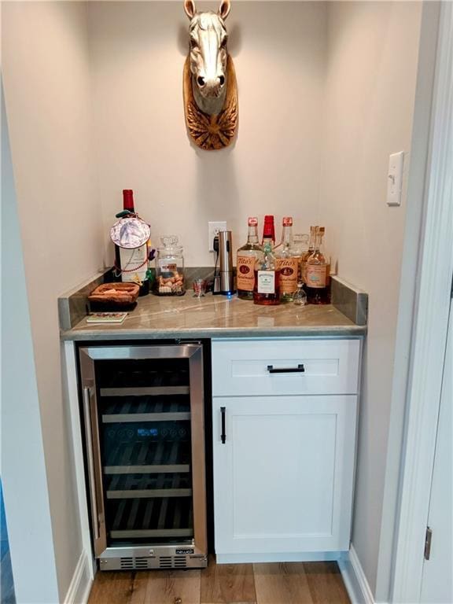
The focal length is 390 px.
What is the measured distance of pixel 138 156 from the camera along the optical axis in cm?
170

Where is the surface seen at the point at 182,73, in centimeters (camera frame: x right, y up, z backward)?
(-18, 95, -163)

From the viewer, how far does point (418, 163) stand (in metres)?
0.94

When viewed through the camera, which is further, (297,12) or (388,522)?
(297,12)

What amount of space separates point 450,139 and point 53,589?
5.29 ft

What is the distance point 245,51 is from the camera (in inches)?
64.1

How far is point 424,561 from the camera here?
44.6 inches

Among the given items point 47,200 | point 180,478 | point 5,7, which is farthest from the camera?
point 180,478

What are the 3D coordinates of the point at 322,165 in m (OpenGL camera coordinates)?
(0.42, 0.59, -1.70)

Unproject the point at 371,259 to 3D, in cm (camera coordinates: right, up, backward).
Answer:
(44, 13, -118)

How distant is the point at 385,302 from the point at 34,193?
1.00 metres

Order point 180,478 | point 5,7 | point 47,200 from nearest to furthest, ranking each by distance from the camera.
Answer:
1. point 5,7
2. point 47,200
3. point 180,478

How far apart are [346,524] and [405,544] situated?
0.94ft

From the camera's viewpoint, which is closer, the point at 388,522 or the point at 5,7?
the point at 5,7

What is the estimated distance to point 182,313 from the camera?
4.64 ft

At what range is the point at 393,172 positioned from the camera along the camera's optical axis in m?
1.01

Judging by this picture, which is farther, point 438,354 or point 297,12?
point 297,12

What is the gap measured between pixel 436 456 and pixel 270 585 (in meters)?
0.78

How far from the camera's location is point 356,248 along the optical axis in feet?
4.29

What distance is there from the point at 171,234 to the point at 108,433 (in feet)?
2.89

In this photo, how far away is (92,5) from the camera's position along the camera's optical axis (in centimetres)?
158

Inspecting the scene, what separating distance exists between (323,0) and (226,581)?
88.9 inches

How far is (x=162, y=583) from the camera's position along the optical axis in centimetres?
139
